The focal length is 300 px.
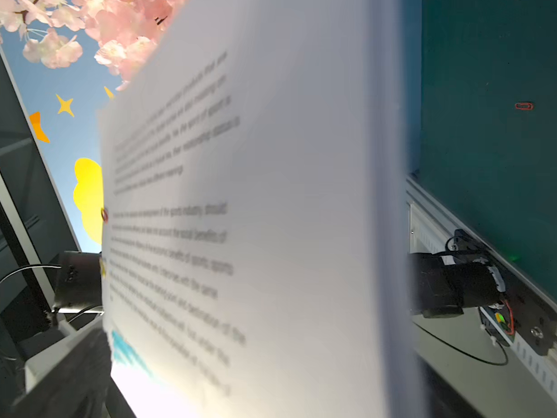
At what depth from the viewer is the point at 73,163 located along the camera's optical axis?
742mm

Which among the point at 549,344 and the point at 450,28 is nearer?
the point at 549,344

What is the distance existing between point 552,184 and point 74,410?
514 mm

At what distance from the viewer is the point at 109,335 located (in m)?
0.170

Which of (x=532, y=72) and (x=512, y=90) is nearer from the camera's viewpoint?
(x=532, y=72)

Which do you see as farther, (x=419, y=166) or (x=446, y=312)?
(x=419, y=166)

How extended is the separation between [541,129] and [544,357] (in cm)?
29.1

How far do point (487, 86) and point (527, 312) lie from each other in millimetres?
302

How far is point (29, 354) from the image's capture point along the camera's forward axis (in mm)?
196

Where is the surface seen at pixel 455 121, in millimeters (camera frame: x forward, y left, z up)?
(581, -307, 148)

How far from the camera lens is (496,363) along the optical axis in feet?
1.994

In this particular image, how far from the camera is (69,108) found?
681mm

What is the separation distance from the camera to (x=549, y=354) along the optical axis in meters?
0.485

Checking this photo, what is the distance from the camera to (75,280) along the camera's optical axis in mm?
277

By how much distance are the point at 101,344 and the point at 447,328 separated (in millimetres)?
820

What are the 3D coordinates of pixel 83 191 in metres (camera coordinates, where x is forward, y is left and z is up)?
(0.780, 0.547, 0.046)

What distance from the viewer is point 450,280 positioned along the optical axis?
0.533 m
